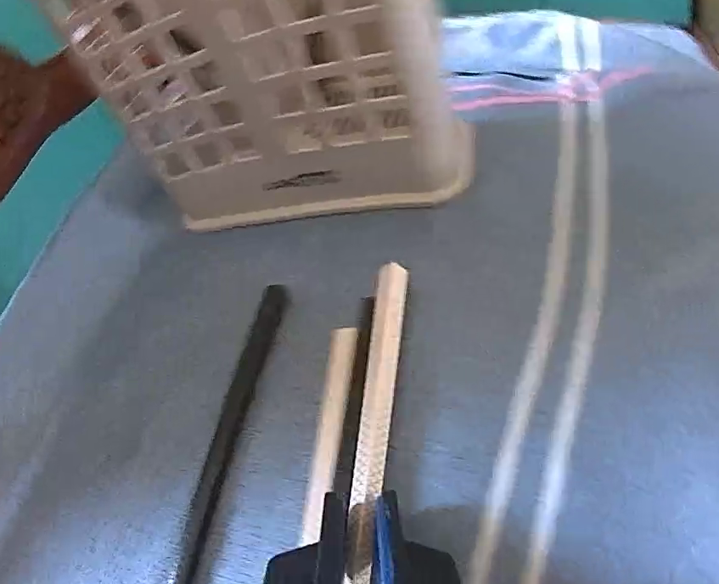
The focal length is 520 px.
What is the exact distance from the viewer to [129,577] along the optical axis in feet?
0.428

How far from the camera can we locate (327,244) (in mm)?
205

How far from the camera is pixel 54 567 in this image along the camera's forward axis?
138mm

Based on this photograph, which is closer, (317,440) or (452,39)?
(317,440)

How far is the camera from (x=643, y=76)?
0.200 m

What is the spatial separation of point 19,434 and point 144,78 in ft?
0.497

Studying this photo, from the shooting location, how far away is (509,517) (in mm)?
117

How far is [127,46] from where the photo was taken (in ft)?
0.542

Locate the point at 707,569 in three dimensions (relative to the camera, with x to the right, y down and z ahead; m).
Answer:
(0.084, 0.062, 0.090)

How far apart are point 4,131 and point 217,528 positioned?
0.721 feet

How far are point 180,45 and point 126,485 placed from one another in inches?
6.08

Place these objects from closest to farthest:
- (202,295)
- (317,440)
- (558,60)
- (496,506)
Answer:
(496,506), (317,440), (202,295), (558,60)

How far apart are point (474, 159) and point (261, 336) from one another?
0.116 metres

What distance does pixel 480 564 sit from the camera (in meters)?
0.111

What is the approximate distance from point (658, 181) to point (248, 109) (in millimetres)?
154

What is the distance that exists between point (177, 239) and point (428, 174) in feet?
0.399

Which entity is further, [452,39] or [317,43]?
[452,39]

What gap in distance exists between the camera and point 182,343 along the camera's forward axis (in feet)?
0.627

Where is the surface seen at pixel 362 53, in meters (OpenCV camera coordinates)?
(0.001, -0.080, 0.163)

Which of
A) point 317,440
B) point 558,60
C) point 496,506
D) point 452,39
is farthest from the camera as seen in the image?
point 452,39

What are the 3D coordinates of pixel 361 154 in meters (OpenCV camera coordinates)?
(0.001, -0.053, 0.196)

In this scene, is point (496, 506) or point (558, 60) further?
point (558, 60)

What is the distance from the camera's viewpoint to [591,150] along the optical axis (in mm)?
195
